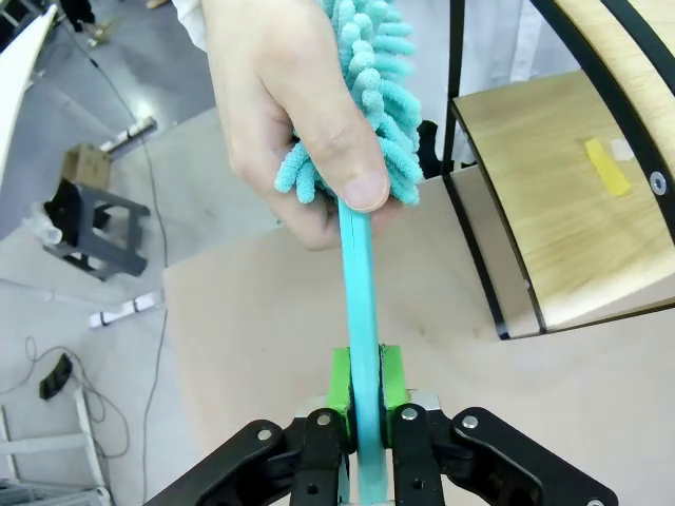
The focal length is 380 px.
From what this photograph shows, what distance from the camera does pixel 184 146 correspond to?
1.735m

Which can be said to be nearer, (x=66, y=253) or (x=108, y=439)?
(x=66, y=253)

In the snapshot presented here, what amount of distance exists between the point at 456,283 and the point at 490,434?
339 mm

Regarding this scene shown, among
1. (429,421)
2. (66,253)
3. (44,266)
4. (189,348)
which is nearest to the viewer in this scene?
(429,421)

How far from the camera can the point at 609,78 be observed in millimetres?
95

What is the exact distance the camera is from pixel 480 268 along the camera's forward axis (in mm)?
412

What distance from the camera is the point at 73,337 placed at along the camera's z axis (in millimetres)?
1569

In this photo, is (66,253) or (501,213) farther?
(66,253)

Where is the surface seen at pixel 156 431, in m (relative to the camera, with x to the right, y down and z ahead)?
(-0.776, 0.721, 1.360)

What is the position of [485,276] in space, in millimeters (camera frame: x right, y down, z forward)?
(160, 19, 408)

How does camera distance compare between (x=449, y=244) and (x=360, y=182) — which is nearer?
(x=360, y=182)

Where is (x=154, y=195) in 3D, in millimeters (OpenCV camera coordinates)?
(-914, -311, 1699)

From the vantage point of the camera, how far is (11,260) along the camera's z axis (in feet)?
6.225

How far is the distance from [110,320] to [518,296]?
5.580ft

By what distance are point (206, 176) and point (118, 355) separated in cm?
91.4

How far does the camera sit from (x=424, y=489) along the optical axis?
71 millimetres

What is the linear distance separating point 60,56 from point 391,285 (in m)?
3.748

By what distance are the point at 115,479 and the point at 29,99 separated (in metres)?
3.057

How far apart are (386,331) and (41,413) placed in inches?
85.83

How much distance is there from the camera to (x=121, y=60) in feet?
6.798

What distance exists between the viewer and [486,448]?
86mm

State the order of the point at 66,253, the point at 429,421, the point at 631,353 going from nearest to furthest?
the point at 429,421
the point at 631,353
the point at 66,253

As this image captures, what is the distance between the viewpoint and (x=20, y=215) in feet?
6.328
